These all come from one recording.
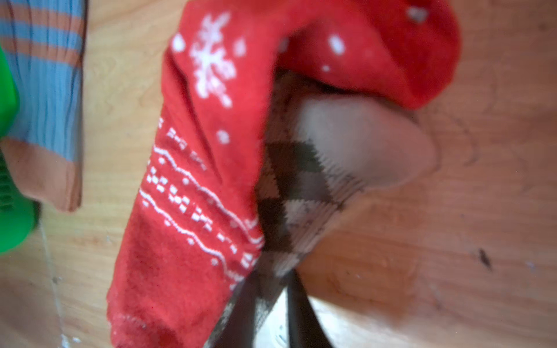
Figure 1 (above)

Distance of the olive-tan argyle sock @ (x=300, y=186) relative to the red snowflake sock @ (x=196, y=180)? 51 mm
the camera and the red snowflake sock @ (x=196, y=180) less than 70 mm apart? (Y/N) N
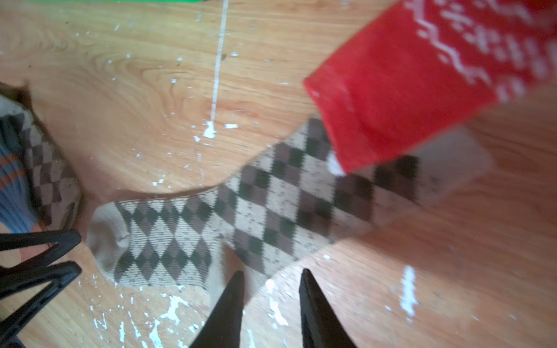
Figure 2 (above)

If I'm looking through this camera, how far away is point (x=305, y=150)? 139 mm
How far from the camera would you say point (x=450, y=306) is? 114 mm
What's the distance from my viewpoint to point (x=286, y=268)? 146 mm
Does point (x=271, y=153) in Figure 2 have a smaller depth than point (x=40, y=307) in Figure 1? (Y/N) Y
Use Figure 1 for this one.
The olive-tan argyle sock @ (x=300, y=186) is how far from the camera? 89 mm
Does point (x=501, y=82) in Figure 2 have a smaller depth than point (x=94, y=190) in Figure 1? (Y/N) Y
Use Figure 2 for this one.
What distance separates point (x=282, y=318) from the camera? 148 mm
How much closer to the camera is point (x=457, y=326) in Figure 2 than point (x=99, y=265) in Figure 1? 45 mm
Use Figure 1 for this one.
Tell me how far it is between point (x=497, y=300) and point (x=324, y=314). 65 mm
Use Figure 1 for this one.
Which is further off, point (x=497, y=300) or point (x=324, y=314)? point (x=324, y=314)
